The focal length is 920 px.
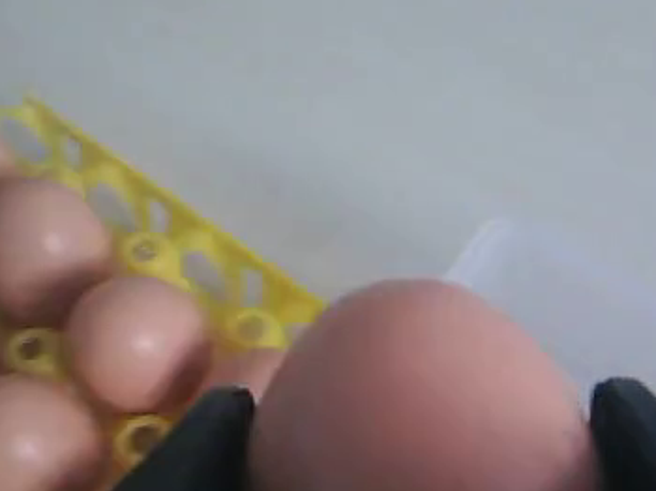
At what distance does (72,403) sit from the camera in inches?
10.85

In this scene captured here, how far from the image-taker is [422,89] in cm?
41.6

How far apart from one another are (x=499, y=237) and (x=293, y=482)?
28.7 cm

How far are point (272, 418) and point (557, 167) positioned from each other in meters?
0.310

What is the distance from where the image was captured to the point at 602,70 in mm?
422

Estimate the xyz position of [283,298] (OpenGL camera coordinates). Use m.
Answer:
(-0.015, -0.019, -0.326)

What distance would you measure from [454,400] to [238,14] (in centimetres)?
37.1

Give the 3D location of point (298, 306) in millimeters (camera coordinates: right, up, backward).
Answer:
(-10, -21, -323)

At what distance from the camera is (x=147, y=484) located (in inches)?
3.75

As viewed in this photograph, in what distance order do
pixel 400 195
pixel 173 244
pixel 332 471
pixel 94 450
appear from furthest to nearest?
pixel 400 195 → pixel 173 244 → pixel 94 450 → pixel 332 471

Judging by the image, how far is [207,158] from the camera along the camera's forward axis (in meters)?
0.396

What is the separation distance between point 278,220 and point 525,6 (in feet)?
0.565

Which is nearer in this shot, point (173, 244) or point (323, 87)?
point (173, 244)

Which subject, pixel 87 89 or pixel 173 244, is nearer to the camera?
pixel 173 244

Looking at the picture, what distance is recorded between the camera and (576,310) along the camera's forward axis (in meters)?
0.354

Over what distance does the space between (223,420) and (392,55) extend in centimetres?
33.9

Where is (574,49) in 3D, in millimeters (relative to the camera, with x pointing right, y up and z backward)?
(117, 93, -429)

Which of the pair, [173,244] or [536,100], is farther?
[536,100]

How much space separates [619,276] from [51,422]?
217 millimetres

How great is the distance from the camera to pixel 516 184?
1.270ft

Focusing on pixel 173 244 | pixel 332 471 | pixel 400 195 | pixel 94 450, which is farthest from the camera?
pixel 400 195

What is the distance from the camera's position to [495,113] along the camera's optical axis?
40.8 centimetres

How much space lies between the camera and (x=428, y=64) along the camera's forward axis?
424 mm
